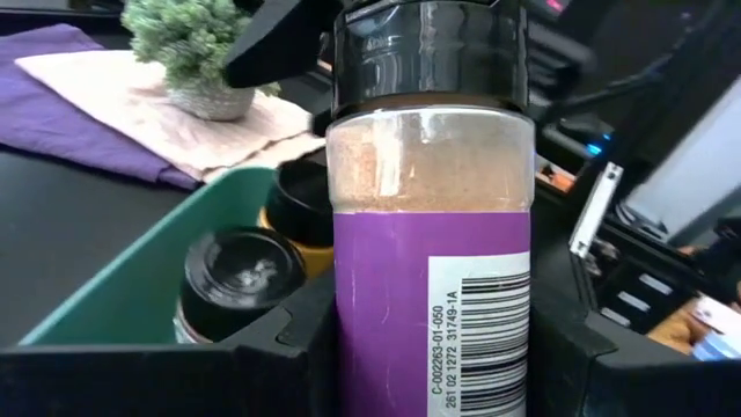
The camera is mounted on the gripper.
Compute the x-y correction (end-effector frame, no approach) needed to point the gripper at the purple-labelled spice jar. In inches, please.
Right 0.0 in, up 1.2 in
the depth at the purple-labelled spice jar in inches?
2.6 in
